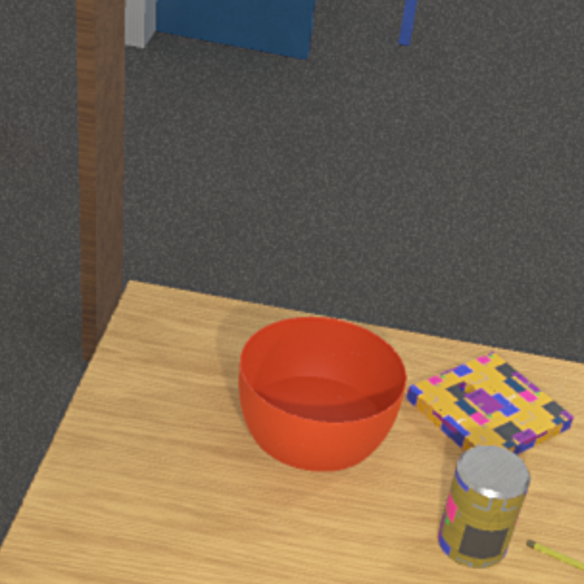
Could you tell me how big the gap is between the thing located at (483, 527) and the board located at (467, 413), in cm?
8.0

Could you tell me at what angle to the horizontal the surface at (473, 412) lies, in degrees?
0

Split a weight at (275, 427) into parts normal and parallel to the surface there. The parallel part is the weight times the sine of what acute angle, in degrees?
86

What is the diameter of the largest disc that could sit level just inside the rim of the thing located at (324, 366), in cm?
18.0

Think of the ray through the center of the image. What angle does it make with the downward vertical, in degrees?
55

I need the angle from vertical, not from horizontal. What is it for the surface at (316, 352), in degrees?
11

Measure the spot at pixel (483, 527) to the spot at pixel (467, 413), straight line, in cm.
22.7

